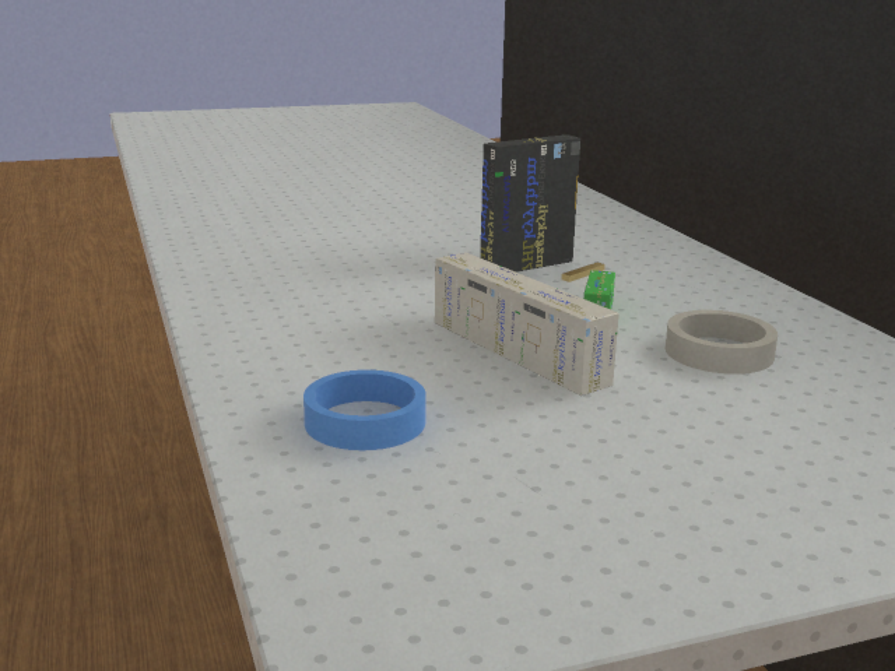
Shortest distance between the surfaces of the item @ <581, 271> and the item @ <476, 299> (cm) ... 16.0
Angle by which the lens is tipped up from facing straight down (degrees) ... 69
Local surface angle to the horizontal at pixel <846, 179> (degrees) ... 90
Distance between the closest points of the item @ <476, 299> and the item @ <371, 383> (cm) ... 12.4
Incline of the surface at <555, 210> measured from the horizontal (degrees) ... 90
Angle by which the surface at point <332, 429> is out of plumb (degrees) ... 0
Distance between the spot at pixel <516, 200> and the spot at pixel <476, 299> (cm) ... 22.2
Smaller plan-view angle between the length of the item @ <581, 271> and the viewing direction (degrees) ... 44
